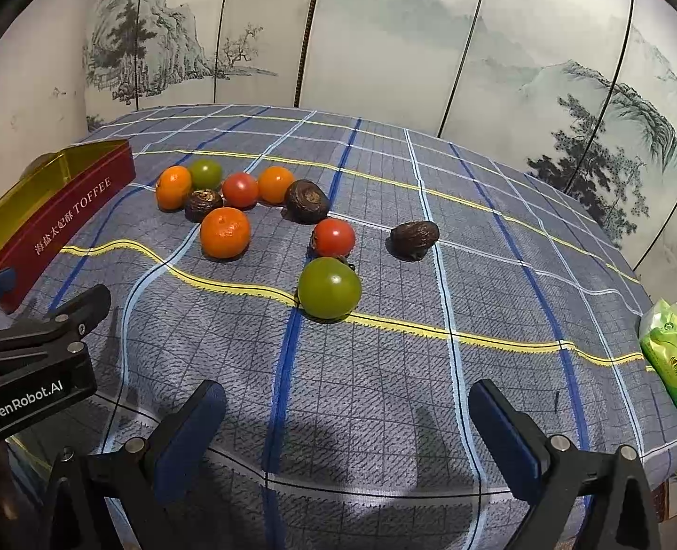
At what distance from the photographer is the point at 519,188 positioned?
0.478 meters

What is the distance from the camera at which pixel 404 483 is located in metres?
0.110

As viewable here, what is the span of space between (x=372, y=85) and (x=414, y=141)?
454 millimetres

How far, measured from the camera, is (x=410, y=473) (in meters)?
0.114

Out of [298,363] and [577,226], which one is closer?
[298,363]

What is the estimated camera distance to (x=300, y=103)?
2.899 ft

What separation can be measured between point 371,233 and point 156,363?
0.649 feet

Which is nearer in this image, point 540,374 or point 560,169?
point 540,374

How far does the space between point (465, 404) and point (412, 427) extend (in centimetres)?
3.9

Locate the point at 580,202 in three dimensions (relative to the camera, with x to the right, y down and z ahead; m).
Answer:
(0.866, -0.286, 0.750)

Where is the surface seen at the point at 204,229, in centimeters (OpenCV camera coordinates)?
(-9.7, -3.4, 19.2)

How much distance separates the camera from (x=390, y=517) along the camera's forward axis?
0.096m

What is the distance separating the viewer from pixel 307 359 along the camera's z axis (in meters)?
0.156

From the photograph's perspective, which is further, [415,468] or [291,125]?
[291,125]

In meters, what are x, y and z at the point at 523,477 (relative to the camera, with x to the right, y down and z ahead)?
(0.053, 0.057, 0.055)

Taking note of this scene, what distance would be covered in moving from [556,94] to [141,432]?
114.7 cm

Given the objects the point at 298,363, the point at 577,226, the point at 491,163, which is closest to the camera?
the point at 298,363

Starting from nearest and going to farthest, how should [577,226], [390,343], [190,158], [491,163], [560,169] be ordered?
1. [390,343]
2. [190,158]
3. [577,226]
4. [491,163]
5. [560,169]

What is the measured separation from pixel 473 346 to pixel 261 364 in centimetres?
14.0

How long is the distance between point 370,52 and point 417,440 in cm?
100.2

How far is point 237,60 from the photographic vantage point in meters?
0.889

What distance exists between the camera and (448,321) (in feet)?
0.638

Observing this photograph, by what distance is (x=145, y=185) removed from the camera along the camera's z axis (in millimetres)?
268
